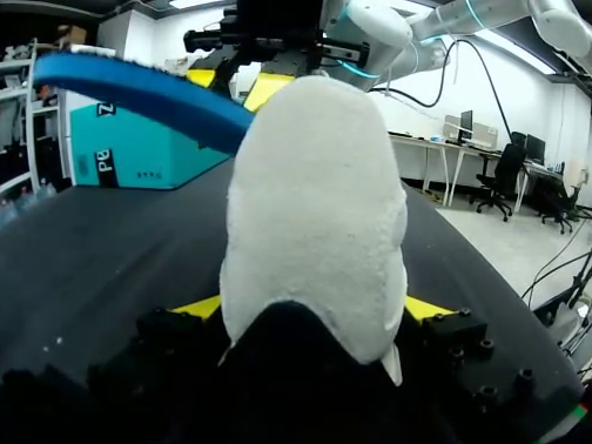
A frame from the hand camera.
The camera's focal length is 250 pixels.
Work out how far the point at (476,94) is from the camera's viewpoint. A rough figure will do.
Approx. 243 cm.
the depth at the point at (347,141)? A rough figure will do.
Approx. 6 cm.
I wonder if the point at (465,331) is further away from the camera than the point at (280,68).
Nope.
